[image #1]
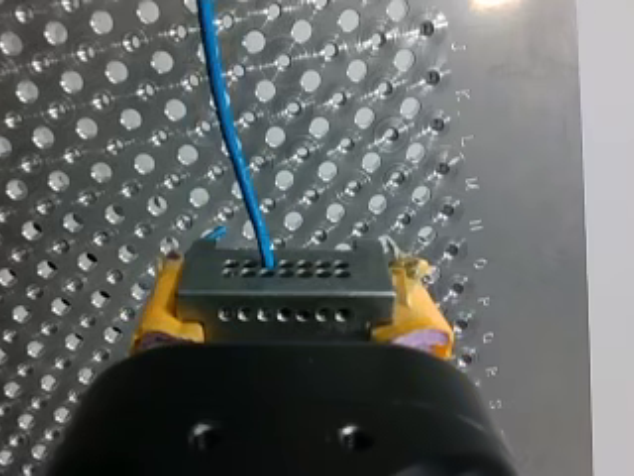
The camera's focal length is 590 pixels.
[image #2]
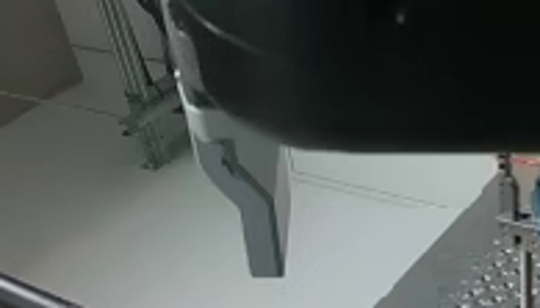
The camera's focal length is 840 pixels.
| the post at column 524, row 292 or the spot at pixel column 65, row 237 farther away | spot at pixel column 65, row 237 |
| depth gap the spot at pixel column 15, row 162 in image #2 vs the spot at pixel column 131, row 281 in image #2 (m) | 0.65 |
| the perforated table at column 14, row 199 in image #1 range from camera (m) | 0.27 |
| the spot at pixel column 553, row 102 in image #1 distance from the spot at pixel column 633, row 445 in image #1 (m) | 0.21 |
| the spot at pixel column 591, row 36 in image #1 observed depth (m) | 0.27 |
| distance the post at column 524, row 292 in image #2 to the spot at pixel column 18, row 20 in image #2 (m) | 2.61 |
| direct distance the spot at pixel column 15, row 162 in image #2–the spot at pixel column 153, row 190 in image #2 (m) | 0.54 |
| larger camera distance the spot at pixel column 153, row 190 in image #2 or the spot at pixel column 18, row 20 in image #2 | spot at pixel column 18, row 20 in image #2 |
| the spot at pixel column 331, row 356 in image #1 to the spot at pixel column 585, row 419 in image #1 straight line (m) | 0.29 |
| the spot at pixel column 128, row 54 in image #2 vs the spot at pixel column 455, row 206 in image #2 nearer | spot at pixel column 455, row 206 in image #2 |
